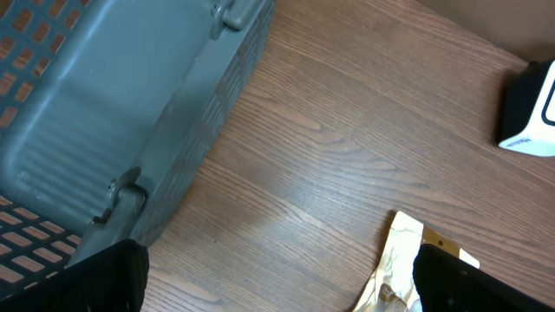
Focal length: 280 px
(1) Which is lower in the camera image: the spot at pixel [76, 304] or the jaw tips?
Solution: the spot at pixel [76, 304]
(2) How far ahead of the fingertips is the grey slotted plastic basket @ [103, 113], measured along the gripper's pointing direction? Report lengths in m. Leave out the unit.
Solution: 0.308
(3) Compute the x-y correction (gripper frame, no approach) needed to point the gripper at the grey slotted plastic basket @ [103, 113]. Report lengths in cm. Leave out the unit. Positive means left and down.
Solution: [24.6, 4.5]
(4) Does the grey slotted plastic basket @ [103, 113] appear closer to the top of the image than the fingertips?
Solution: yes
